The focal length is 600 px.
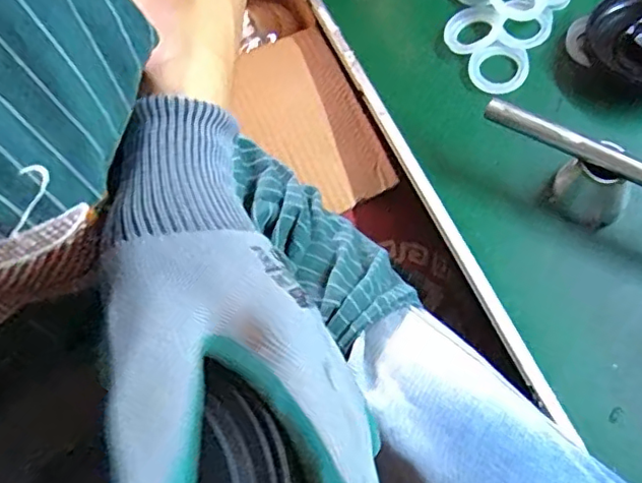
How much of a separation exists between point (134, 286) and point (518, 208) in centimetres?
35.6

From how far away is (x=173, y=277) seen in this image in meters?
0.222

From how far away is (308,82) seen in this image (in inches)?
24.82

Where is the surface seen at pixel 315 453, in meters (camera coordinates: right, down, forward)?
(0.000, 0.075, 0.226)

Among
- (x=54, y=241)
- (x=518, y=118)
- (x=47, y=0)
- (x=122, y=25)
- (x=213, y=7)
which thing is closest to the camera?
(x=47, y=0)

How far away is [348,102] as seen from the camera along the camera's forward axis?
605 mm

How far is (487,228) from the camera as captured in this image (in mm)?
486

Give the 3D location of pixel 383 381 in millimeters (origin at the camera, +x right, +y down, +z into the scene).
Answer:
(39, 81, 359)

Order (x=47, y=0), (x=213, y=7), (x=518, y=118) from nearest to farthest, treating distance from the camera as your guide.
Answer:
(x=47, y=0) < (x=213, y=7) < (x=518, y=118)

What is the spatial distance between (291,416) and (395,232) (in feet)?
1.153

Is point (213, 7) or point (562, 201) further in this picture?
point (562, 201)

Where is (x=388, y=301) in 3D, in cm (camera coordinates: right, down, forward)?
(4.7, 3.9, 39.8)

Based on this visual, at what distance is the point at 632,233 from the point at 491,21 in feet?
0.795

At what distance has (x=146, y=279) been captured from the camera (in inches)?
8.74

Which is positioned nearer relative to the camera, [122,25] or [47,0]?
[47,0]

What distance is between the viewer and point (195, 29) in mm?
271

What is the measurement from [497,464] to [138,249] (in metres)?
0.210

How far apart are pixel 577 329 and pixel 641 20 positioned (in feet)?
0.935

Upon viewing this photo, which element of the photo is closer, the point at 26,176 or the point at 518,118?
the point at 26,176

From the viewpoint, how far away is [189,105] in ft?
0.833

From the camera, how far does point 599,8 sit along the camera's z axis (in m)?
0.531

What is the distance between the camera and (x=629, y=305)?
1.418ft

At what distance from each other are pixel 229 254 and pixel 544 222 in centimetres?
33.1
